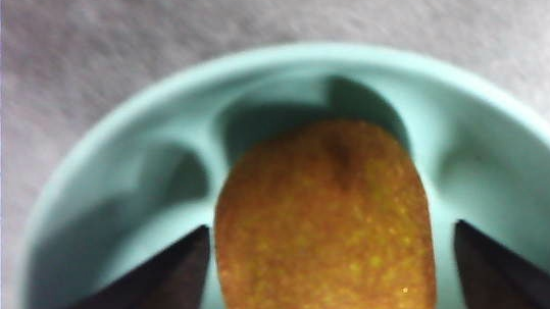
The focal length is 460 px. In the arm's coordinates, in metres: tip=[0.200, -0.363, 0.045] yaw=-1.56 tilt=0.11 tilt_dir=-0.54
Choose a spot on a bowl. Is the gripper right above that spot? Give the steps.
Bowl: at (509, 145)
Where the gripper would land: (338, 235)
Gap right in the image ≈ 0.047 m
Gap up in the image ≈ 0.022 m
Image right, in the arm's axes = (cos(yaw), sin(yaw)) = (cos(-1.56), sin(-1.56)) = (0.011, -1.000)
Image up, in the arm's axes = (-sin(yaw), cos(yaw)) = (1.000, 0.011)
Move = gap right × image right + gap up × image up = 0.047 × (0.011, -1.000) + 0.022 × (1.000, 0.011) = (0.023, -0.047) m
Goal = tip + move = (0.200, -0.363) + (0.023, -0.047) = (0.223, -0.410) m
Distance to move = √(0.023² + (-0.047)²) = 0.052 m
Lined up (within 0.02 m)? 0.052 ≥ 0.02, so no
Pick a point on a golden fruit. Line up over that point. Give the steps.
Golden fruit: at (327, 235)
Where the gripper would land: (338, 235)
Gap right in the image ≈ -0.004 m
Gap up in the image ≈ 0.014 m
Image right, in the arm's axes = (cos(yaw), sin(yaw)) = (cos(-1.56), sin(-1.56)) = (0.011, -1.000)
Image up, in the arm's axes = (-sin(yaw), cos(yaw)) = (1.000, 0.011)
Move = gap right × image right + gap up × image up = -0.004 × (0.011, -1.000) + 0.014 × (1.000, 0.011) = (0.014, 0.004) m
Goal = tip + move = (0.200, -0.363) + (0.014, 0.004) = (0.214, -0.359) m
Distance to move = √(0.014² + 0.004²) = 0.015 m
Lined up before the move (within 0.02 m)? 0.015 < 0.02, so yes
